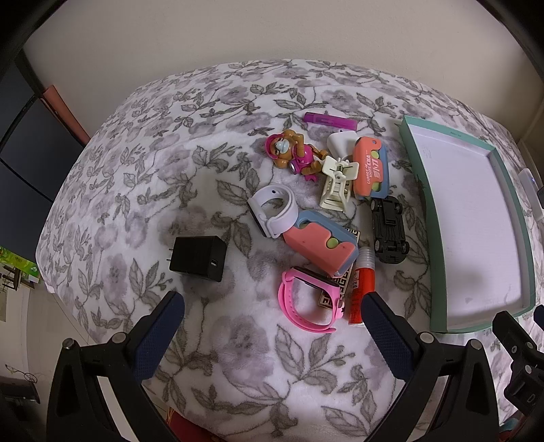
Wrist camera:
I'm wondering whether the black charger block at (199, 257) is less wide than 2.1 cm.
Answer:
nope
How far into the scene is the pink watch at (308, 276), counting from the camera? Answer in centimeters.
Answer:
~16.9 cm
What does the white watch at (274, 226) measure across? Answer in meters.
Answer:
~0.043 m
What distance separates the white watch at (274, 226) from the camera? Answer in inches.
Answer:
~7.5 in
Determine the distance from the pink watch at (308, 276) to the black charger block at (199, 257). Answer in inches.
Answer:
~4.0 in
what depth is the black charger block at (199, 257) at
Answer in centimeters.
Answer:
~19.0 cm
